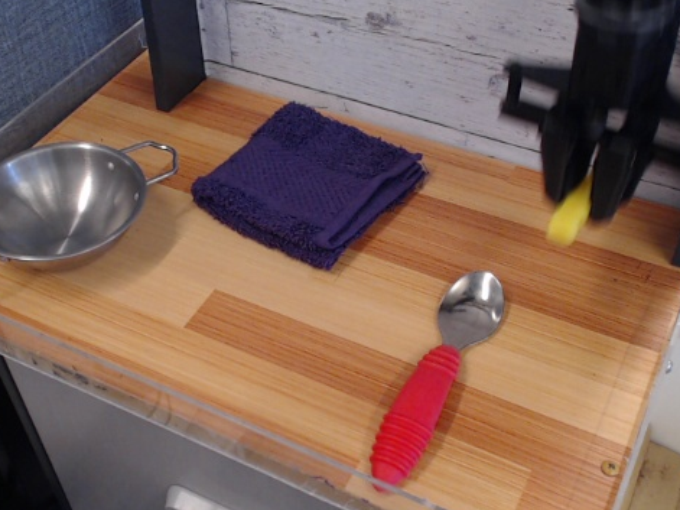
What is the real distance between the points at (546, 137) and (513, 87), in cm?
3.1
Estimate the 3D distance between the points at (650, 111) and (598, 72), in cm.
2.8
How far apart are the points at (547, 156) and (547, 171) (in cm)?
0.9
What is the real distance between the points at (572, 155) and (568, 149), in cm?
0.9
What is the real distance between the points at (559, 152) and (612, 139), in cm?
2.7
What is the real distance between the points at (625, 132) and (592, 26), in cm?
5.2
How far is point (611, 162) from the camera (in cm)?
40.0
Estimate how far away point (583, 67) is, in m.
0.385
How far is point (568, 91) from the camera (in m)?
0.398
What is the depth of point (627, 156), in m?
0.393
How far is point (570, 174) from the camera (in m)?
0.433
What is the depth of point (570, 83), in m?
0.395
